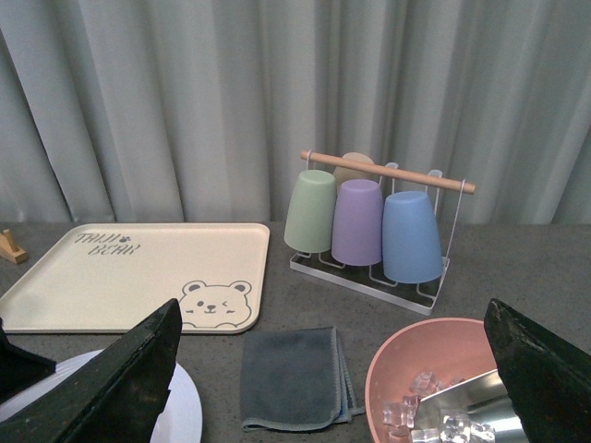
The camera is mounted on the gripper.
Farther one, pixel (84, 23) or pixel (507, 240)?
Pixel (507, 240)
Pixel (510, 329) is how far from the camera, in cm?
9.0cm
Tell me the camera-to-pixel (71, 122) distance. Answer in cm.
63.7cm
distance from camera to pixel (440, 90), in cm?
62.4cm
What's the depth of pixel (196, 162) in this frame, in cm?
68.7cm
